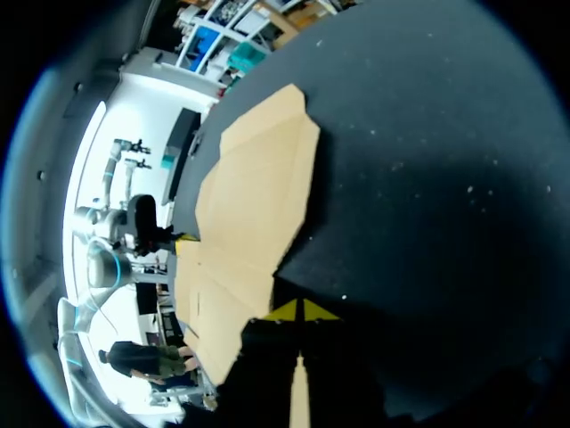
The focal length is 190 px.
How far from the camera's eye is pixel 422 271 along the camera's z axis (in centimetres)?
6.8

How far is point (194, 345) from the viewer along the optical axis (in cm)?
25.8

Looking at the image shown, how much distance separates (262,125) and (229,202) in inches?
3.90

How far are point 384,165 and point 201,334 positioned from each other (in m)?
0.339

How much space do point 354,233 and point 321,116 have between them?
0.316 ft

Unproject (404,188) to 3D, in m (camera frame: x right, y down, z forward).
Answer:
(0.052, -0.020, 0.079)

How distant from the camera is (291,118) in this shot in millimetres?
153

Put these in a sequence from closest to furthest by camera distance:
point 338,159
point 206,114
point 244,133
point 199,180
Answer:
point 338,159 → point 244,133 → point 199,180 → point 206,114

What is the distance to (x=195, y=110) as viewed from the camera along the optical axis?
97.73 inches

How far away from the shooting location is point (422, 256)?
0.069 meters

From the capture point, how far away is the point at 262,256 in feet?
0.484

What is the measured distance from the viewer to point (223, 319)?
0.191m

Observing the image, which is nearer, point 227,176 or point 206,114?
point 227,176

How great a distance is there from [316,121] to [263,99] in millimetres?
142

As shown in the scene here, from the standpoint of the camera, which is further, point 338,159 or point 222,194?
point 222,194

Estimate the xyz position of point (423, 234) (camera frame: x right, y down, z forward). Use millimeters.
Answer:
(57, 3, 71)

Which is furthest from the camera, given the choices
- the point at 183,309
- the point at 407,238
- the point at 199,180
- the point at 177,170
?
the point at 177,170

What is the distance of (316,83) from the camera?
0.138 m

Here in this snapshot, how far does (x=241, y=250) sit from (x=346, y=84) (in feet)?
0.576

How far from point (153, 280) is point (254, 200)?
1925mm

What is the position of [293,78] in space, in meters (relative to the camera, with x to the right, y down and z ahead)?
(-0.005, -0.181, 0.170)

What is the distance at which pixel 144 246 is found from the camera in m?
0.253

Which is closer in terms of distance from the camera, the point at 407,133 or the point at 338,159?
the point at 407,133
